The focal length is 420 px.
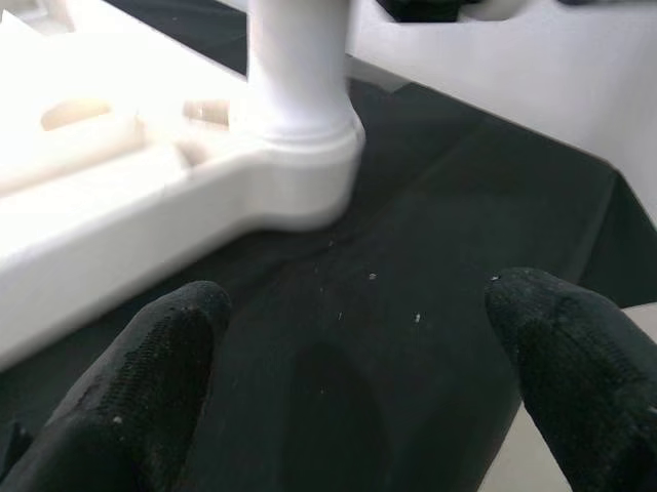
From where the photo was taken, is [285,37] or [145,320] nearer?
[145,320]

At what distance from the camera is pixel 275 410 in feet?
0.522

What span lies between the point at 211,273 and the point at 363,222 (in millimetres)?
92

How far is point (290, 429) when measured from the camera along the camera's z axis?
153mm

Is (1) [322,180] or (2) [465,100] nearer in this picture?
(1) [322,180]

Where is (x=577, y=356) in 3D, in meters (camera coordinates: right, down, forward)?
(0.041, 0.019, 0.070)

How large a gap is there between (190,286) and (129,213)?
0.242ft

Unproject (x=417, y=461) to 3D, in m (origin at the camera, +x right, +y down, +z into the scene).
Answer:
(0.031, 0.078, 0.150)

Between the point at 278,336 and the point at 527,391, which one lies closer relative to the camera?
the point at 527,391

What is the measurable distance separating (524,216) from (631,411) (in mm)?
231

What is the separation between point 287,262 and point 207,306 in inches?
5.11

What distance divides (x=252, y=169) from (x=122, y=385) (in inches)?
5.74

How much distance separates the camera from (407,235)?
0.244 m

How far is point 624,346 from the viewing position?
0.065m

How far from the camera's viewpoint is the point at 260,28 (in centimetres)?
17.7

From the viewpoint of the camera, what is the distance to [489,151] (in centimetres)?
33.6

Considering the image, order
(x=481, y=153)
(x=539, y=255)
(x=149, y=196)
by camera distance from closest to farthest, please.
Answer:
(x=149, y=196) → (x=539, y=255) → (x=481, y=153)

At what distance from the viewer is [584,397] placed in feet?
0.221

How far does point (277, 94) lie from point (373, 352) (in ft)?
0.408

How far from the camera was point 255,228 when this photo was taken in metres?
0.225

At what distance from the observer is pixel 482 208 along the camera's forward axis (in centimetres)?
27.2

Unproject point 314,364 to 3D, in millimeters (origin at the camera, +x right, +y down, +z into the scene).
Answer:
(-7, 50, 176)

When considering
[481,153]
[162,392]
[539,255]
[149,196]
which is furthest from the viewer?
[481,153]
